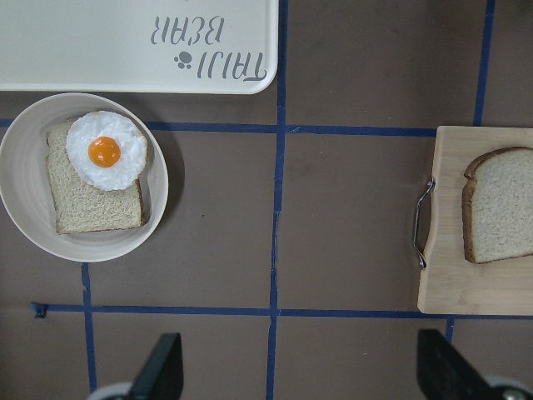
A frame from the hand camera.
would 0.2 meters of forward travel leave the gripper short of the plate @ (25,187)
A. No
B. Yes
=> B
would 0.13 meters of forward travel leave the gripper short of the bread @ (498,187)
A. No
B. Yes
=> B
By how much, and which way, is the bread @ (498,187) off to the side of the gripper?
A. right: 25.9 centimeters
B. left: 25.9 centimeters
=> A
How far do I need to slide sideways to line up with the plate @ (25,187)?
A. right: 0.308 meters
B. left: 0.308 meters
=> B
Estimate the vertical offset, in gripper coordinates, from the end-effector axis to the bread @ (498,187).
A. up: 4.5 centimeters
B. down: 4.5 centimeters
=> A
